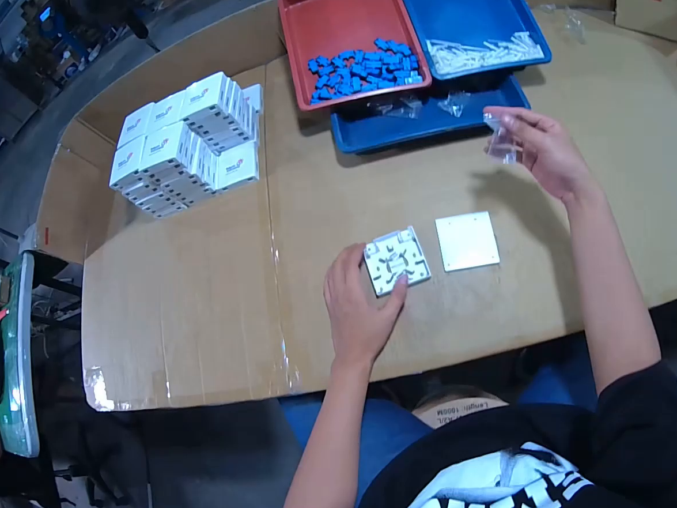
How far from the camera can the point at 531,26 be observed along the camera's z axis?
520 millimetres

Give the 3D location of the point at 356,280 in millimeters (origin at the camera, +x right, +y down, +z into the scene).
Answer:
(25, 38, 497)

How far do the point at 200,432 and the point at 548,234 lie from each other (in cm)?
135.5

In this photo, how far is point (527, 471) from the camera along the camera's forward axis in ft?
1.047

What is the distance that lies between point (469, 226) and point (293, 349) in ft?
1.117

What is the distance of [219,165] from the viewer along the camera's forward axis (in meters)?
0.694

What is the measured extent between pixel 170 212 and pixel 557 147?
0.716 m

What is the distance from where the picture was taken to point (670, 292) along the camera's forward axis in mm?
390

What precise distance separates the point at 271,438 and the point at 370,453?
79.8 centimetres

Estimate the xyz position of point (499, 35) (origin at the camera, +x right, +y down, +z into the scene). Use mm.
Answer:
(298, -441, 551)

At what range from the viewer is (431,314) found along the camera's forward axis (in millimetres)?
512

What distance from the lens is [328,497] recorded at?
13.89 inches

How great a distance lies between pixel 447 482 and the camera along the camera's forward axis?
14.91 inches

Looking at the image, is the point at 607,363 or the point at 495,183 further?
the point at 495,183

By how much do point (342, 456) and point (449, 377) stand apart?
32.21 inches

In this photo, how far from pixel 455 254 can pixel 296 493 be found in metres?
0.406

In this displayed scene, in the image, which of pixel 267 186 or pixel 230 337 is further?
pixel 267 186

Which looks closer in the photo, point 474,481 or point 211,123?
point 474,481

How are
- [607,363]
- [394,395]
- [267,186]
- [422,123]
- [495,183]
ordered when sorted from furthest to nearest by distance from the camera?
1. [394,395]
2. [267,186]
3. [422,123]
4. [495,183]
5. [607,363]

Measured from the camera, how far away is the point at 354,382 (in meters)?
0.451

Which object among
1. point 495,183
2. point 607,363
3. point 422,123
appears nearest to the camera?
point 607,363

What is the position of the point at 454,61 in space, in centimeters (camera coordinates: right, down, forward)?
(20.0, -36.0, 55.9)

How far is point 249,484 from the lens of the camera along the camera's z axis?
115.8 cm
